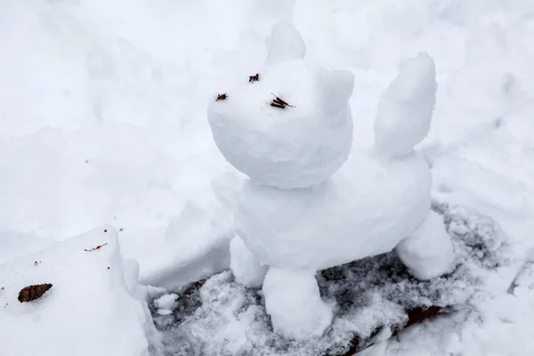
the snow animal figure at (318, 181) len (cm) = 37.9
the pine cone at (33, 292) length (cm) = 4.1
length (the curved snow tail at (407, 108)) (cm) = 13.6
object width the snow front leg at (295, 303) (cm) = 7.2
d(the pine cone at (33, 292), the snow front leg at (295, 303)) (cm) = 32.1
est. length of the snow front leg at (295, 303) (cm) = 10.4
object width the snow animal figure at (318, 181) (cm) = 23.5
